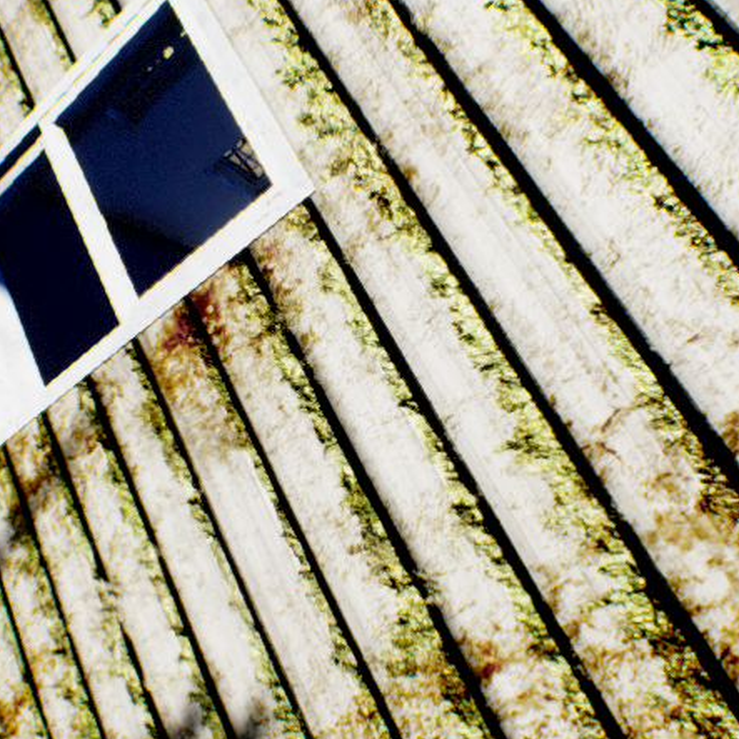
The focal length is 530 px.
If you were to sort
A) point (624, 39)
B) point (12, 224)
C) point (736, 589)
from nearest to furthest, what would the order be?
point (736, 589) → point (624, 39) → point (12, 224)

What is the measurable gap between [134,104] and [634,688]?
5.17 metres

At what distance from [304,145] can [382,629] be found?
4.48ft

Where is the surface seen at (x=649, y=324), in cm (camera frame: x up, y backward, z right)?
(10, -123, 62)

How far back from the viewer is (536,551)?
1.29 m

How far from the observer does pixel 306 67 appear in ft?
5.11

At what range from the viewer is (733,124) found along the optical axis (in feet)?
3.88

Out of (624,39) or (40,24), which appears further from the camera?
(40,24)

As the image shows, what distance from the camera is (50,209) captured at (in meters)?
4.59

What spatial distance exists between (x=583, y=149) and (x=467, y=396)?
0.65 meters

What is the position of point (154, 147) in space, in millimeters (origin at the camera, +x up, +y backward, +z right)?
(2080, -4850, -2023)

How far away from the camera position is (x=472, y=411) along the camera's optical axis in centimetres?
136

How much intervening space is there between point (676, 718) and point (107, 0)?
8.88 ft

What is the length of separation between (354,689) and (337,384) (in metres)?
0.81

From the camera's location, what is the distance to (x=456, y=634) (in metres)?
1.35

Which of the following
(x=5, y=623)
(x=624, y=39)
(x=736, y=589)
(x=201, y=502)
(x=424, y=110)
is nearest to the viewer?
(x=736, y=589)

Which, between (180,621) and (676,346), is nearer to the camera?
(676,346)

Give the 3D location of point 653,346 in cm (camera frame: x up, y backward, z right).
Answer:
(5, -122, 63)

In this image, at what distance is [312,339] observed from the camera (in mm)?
1521

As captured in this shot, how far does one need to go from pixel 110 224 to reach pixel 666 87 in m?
5.30

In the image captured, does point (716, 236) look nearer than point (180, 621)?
Yes

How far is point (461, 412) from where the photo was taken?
1366 millimetres

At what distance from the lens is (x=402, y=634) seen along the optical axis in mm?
1400
